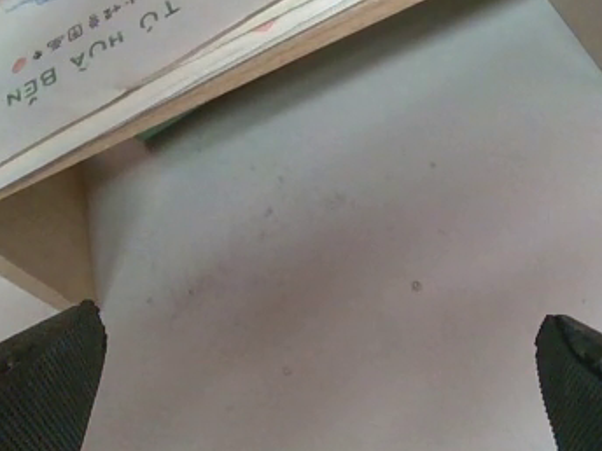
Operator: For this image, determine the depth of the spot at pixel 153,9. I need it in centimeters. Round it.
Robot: ~29 centimeters
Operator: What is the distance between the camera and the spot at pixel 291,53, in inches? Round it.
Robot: ~11 inches
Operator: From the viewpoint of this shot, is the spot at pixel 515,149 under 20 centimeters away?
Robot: no
